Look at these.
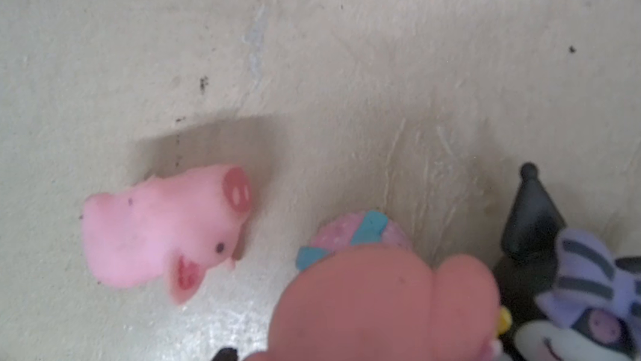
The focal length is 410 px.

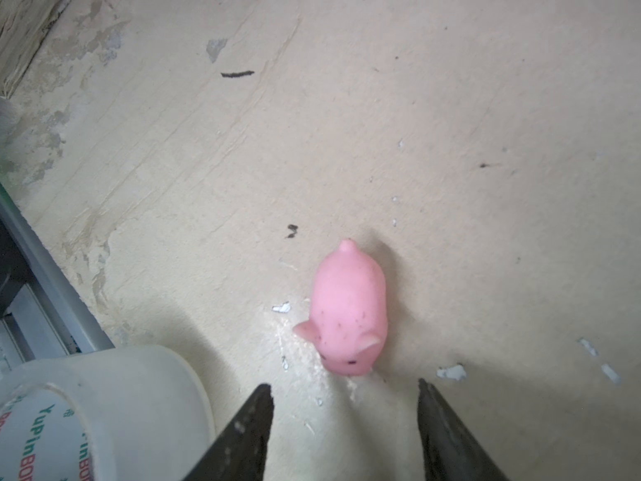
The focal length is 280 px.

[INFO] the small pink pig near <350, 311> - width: 3.1 centimeters.
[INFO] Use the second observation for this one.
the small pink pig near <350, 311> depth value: 10.1 centimeters.
